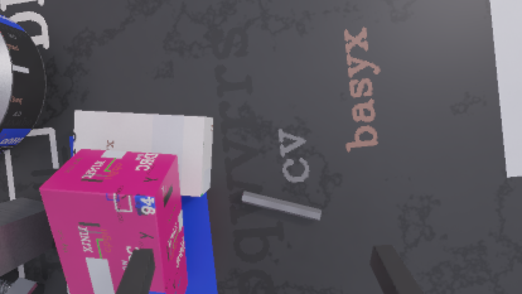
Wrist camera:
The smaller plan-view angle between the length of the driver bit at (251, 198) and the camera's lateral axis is 13°.
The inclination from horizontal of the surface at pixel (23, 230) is 90°.
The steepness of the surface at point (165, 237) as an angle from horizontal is 90°.
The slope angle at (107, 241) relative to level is 25°.
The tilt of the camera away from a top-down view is 4°.
